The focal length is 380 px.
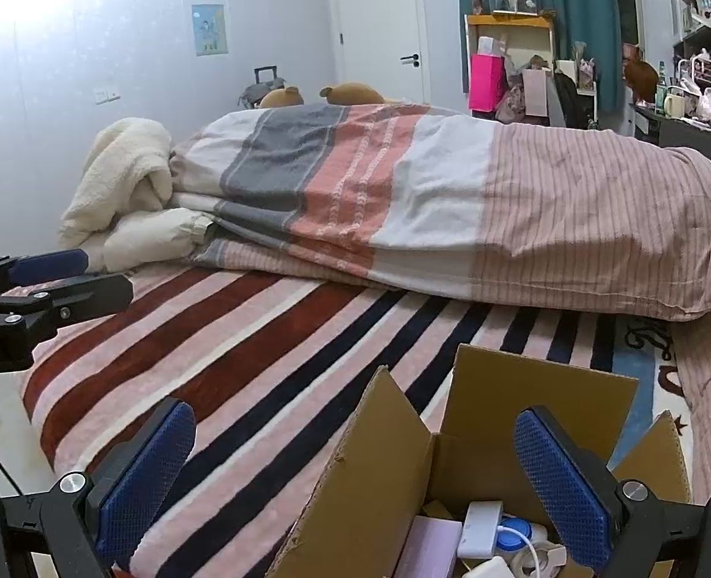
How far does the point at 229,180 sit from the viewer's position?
0.71m

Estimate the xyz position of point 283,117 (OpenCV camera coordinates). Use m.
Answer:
(-0.151, -0.365, 0.751)

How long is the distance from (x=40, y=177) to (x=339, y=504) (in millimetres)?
2328

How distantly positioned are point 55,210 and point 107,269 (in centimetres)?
152.9

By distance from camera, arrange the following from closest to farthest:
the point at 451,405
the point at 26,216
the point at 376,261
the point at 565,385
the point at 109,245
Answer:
the point at 565,385 < the point at 451,405 < the point at 376,261 < the point at 109,245 < the point at 26,216

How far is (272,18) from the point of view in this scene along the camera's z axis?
8.024ft

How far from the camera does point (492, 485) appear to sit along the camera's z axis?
0.25 meters

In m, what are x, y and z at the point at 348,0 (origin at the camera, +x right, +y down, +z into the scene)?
(-0.056, -2.583, 2.728)

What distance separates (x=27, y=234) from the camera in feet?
5.05

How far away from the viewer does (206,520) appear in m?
0.29

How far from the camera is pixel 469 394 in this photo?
0.775 feet

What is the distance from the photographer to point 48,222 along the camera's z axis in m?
1.64

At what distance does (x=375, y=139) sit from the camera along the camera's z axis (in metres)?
0.68

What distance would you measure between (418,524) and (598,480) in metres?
0.22

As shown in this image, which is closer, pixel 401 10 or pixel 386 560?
pixel 386 560

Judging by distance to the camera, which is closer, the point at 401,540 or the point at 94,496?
the point at 94,496

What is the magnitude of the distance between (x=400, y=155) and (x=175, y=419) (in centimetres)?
61.1

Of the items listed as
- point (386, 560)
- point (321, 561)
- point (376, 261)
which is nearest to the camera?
point (321, 561)

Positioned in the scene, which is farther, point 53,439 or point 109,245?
point 109,245

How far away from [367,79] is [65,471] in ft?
11.36

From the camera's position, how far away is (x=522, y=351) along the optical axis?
47.0 cm

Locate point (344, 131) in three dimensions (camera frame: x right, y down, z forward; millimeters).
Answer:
(-20, -304, 699)

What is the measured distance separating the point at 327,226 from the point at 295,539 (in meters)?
0.53
